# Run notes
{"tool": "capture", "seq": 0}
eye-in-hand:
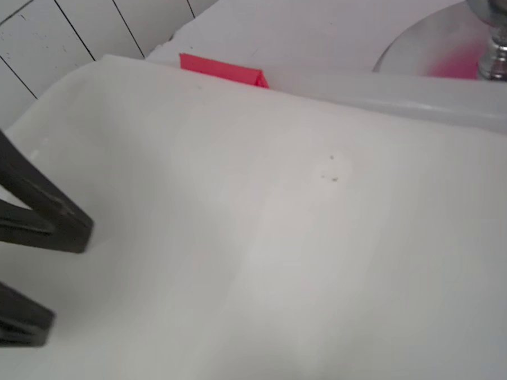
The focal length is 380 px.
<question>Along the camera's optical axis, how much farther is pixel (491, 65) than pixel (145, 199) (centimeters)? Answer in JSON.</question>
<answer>{"value_cm": 8.2}</answer>
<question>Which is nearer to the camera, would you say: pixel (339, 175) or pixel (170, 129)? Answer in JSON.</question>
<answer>{"value": "pixel (339, 175)"}</answer>
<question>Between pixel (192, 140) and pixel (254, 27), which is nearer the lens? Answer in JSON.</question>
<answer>{"value": "pixel (192, 140)"}</answer>
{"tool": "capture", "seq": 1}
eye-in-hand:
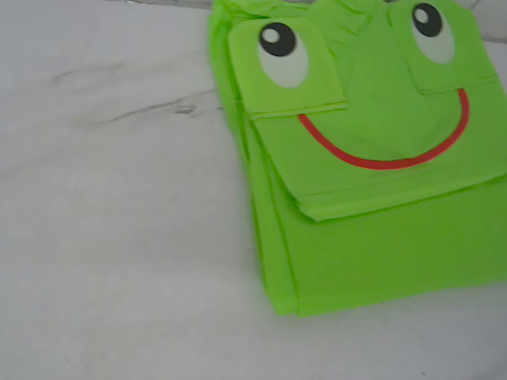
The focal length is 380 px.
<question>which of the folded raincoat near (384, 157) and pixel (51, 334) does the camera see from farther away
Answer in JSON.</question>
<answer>{"value": "folded raincoat near (384, 157)"}</answer>
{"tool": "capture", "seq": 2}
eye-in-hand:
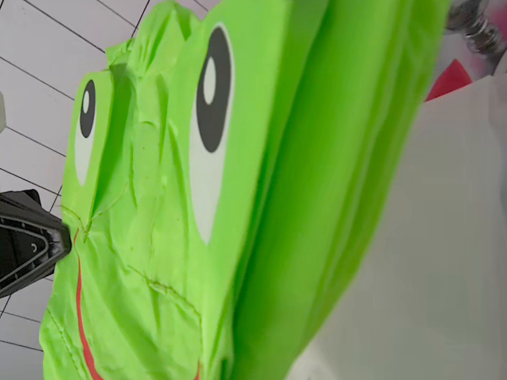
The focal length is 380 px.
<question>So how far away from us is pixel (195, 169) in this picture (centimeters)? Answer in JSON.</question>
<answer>{"value_cm": 10.1}</answer>
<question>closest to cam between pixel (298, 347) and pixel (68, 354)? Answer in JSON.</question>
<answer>{"value": "pixel (298, 347)"}</answer>
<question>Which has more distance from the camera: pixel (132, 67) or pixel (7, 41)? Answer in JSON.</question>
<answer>{"value": "pixel (7, 41)"}</answer>
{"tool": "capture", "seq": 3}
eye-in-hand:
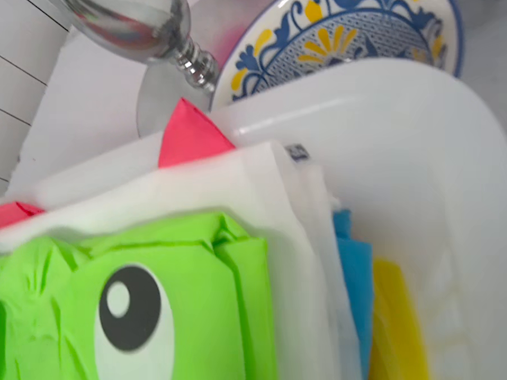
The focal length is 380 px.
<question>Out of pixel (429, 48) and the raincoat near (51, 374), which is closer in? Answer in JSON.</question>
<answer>{"value": "raincoat near (51, 374)"}</answer>
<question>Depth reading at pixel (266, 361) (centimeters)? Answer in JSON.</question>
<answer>{"value_cm": 11.1}</answer>
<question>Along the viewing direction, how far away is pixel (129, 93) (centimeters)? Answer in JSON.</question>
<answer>{"value_cm": 39.0}</answer>
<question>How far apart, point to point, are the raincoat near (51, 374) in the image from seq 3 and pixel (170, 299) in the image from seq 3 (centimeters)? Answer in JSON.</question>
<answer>{"value_cm": 7.4}</answer>
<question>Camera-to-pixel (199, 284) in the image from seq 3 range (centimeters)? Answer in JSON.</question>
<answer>{"value_cm": 12.2}</answer>
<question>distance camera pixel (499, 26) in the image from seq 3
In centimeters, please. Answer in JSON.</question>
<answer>{"value_cm": 21.2}</answer>
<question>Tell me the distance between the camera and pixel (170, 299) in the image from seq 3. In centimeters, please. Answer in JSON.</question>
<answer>{"value_cm": 12.6}</answer>
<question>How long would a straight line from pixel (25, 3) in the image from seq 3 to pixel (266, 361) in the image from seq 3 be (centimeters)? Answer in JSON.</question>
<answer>{"value_cm": 59.3}</answer>
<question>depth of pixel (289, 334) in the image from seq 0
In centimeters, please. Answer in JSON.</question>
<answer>{"value_cm": 11.9}</answer>
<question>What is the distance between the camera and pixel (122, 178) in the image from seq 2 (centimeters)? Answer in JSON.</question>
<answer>{"value_cm": 18.0}</answer>
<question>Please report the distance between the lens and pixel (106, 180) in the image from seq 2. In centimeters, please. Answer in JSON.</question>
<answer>{"value_cm": 19.1}</answer>
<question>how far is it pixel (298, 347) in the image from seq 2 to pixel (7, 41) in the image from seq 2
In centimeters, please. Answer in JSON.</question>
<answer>{"value_cm": 61.7}</answer>
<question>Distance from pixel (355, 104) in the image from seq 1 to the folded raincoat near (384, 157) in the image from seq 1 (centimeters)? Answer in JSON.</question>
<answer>{"value_cm": 4.4}</answer>
